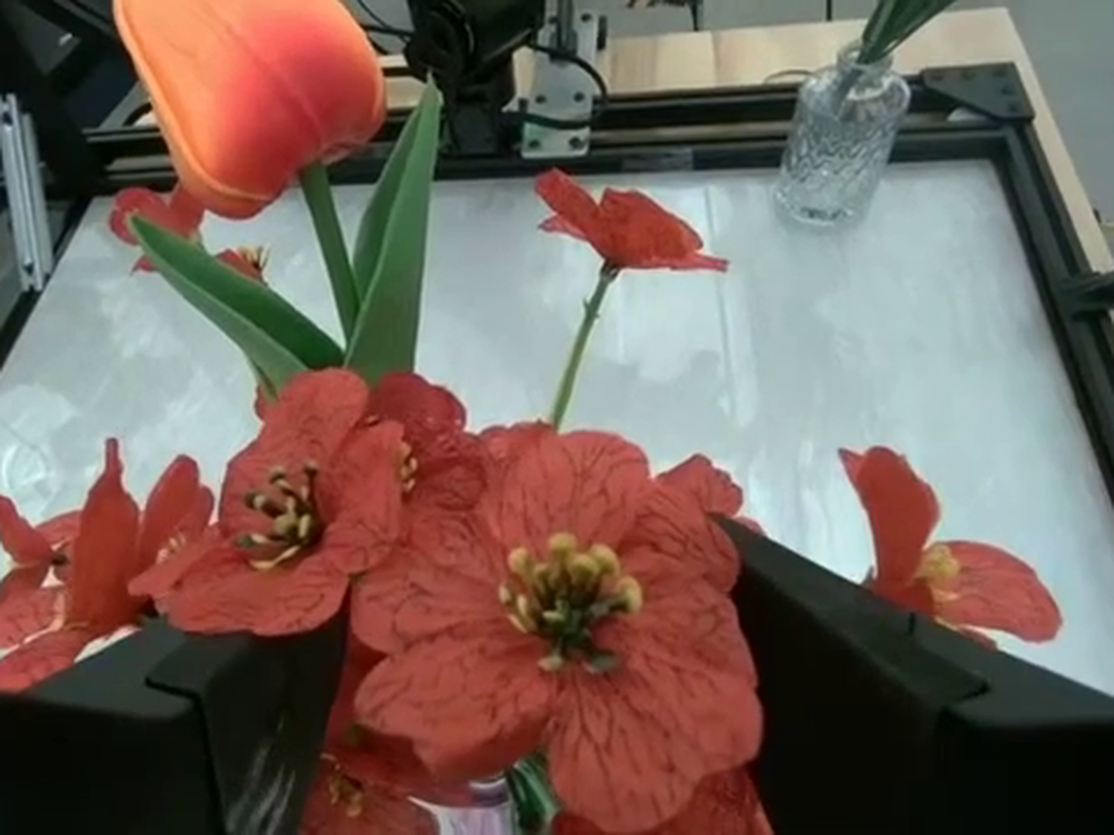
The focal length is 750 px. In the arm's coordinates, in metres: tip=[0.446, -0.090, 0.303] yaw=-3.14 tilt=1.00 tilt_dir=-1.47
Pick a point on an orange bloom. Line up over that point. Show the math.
Orange bloom: at (931, 581)
Going straight down, the gripper lands at: (527, 549)
Error right in the image ≈ 0.047 m
Error up in the image ≈ -0.013 m
Image right, in the arm's axes = (cos(yaw), sin(yaw)) = (cos(-3.14), sin(-3.14)) = (-1.000, -0.002)
Image up, in the arm's axes = (-sin(yaw), cos(yaw)) = (0.002, -1.000)
Move = error right * image right + error up * image up = 0.047 * (-1.000, -0.002) + (-0.013) * (0.002, -1.000) = (-0.047, 0.013) m
Goal = tip + move = (0.446, -0.090) + (-0.047, 0.013) = (0.399, -0.077) m
Distance to move = sqrt((-0.047)^2 + 0.013^2) = 0.049 m
Already lined up (within 0.02 m)? 0.049 >= 0.02, so no
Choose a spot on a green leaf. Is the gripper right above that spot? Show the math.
Green leaf: at (254, 302)
Going straight down, the gripper lands at: (527, 549)
Error right in the image ≈ -0.045 m
Error up in the image ≈ 0.045 m
Image right, in the arm's axes = (cos(yaw), sin(yaw)) = (cos(-3.14), sin(-3.14)) = (-1.000, -0.002)
Image up, in the arm's axes = (-sin(yaw), cos(yaw)) = (0.002, -1.000)
Move = error right * image right + error up * image up = -0.045 * (-1.000, -0.002) + 0.045 * (0.002, -1.000) = (0.045, -0.045) m
Goal = tip + move = (0.446, -0.090) + (0.045, -0.045) = (0.491, -0.135) m
Distance to move = sqrt(0.045^2 + (-0.045)^2) = 0.064 m
Lined up (within 0.02 m)? 0.064 >= 0.02, so no
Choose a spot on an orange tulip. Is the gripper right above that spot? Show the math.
Orange tulip: at (261, 70)
Going straight down, the gripper lands at: (527, 549)
Error right in the image ≈ -0.032 m
Error up in the image ≈ 0.053 m
Image right, in the arm's axes = (cos(yaw), sin(yaw)) = (cos(-3.14), sin(-3.14)) = (-1.000, -0.002)
Image up, in the arm's axes = (-sin(yaw), cos(yaw)) = (0.002, -1.000)
Move = error right * image right + error up * image up = -0.032 * (-1.000, -0.002) + 0.053 * (0.002, -1.000) = (0.032, -0.053) m
Goal = tip + move = (0.446, -0.090) + (0.032, -0.053) = (0.478, -0.143) m
Distance to move = sqrt(0.032^2 + (-0.053)^2) = 0.062 m
Lined up (within 0.02 m)? 0.062 >= 0.02, so no
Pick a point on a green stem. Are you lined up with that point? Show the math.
Green stem: at (565, 395)
Going straight down, the gripper lands at: (527, 549)
Error right in the image ≈ 0.016 m
Error up in the image ≈ 0.237 m
Image right, in the arm's axes = (cos(yaw), sin(yaw)) = (cos(-3.14), sin(-3.14)) = (-1.000, -0.002)
Image up, in the arm's axes = (-sin(yaw), cos(yaw)) = (0.002, -1.000)
Move = error right * image right + error up * image up = 0.016 * (-1.000, -0.002) + 0.237 * (0.002, -1.000) = (-0.016, -0.237) m
Goal = tip + move = (0.446, -0.090) + (-0.016, -0.237) = (0.430, -0.327) m
Distance to move = sqrt((-0.016)^2 + (-0.237)^2) = 0.238 m
Lined up (within 0.02 m)? 0.238 >= 0.02, so no
